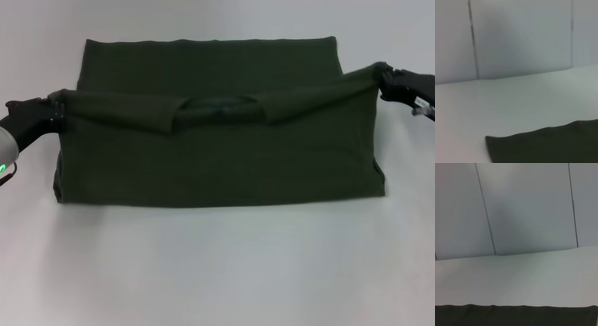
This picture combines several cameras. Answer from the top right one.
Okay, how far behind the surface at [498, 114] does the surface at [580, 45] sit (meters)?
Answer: 0.377 metres
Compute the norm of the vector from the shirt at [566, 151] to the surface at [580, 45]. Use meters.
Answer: 0.620 metres
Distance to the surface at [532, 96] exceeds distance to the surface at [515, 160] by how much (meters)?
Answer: 0.286 metres
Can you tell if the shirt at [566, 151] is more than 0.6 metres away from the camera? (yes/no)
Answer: no
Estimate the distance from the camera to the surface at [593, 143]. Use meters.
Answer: 0.426 metres
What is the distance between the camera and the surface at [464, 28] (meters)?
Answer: 0.785 metres
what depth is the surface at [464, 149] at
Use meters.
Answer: 0.426 metres
